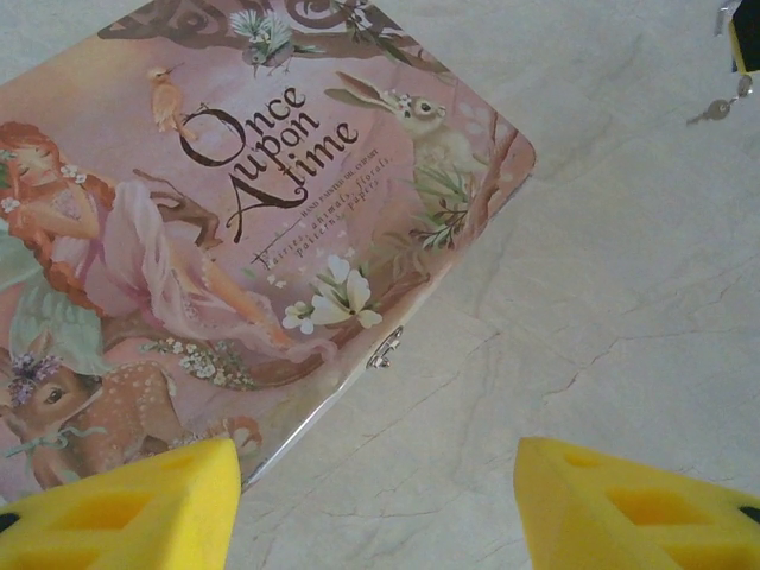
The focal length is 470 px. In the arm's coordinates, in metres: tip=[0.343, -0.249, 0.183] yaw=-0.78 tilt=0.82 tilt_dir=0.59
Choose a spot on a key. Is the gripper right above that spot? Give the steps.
Key: at (719, 109)
Going straight down, the gripper lands at: (312, 459)
Gap right in the image ~ 0.320 m
Gap up in the image ~ 0.263 m
Image right, in the arm's axes = (cos(yaw), sin(yaw)) = (cos(-0.78), sin(-0.78)) = (0.711, -0.703)
Image up, in the arm's axes = (-sin(yaw), cos(yaw)) = (0.703, 0.711)
Move = gap right * image right + gap up * image up = 0.320 * (0.711, -0.703) + 0.263 * (0.703, 0.711) = (0.412, -0.038) m
New position = tip + move = (0.343, -0.249) + (0.412, -0.038) = (0.755, -0.287) m
Length of the move = sqrt(0.412**2 + (-0.038)**2) = 0.414 m
Lined up (within 0.02 m)? 0.414 >= 0.02, so no
